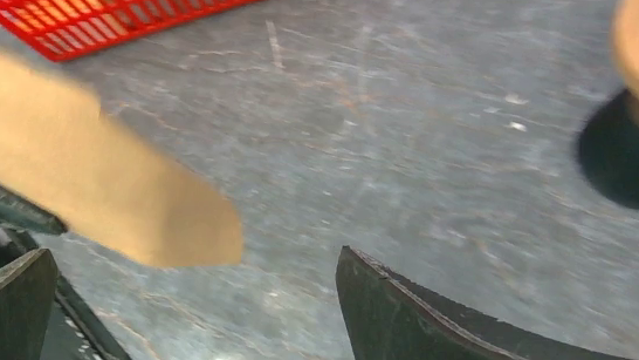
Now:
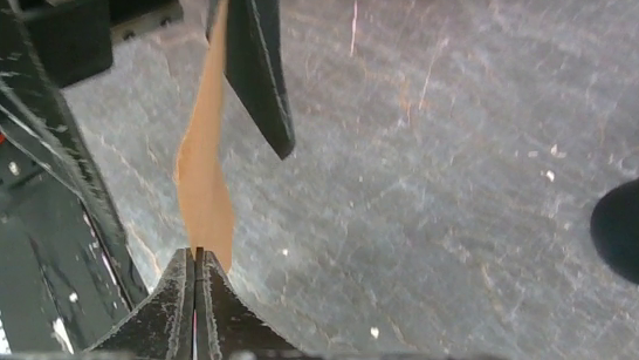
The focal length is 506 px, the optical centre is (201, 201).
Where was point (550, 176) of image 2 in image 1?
[518, 127]
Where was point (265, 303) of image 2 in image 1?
[269, 355]
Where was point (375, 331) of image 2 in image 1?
hidden
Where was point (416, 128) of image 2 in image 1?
[366, 123]
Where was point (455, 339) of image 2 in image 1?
hidden
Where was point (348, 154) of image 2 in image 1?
[306, 172]
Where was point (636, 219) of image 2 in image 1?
[618, 146]
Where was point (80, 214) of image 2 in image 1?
[61, 317]
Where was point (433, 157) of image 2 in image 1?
[393, 147]
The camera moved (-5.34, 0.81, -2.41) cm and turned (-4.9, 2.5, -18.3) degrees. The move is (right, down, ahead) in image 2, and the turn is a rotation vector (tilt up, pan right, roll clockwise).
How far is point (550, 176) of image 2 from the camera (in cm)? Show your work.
Same point in image 1: (518, 127)
Lens distortion: small
Corrected for the turn = (518, 127) rotated by (4.9, -2.5, 18.3) degrees = (504, 184)
Disparity in x = 504 − 550 = -46 px
Pixels from centre = 504 − 201 = 303 px
Depth = (focal length × move right − pixels from centre × move ahead) ÷ disparity = (506 × (-5.34) − 303 × (-2.41)) ÷ (-46) = (-2702.04 − (-730.23)) ÷ (-46) = -1971.81 ÷ (-46) = 42.9 cm
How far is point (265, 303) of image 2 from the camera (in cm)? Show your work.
Same point in image 1: (269, 355)
Lens distortion: small
Corrected for the turn = (269, 355) rotated by (4.9, -2.5, 18.3) degrees = (202, 319)
Disparity in x = 202 − 265 = -63 px
Pixels from centre = 202 − 201 = 1 px
Depth = (focal length × move right − pixels from centre × move ahead) ÷ disparity = (506 × (-5.34) − 1 × (-2.41)) ÷ (-63) = (-2702.04 − (-2.41)) ÷ (-63) = -2699.63 ÷ (-63) = 42.9 cm
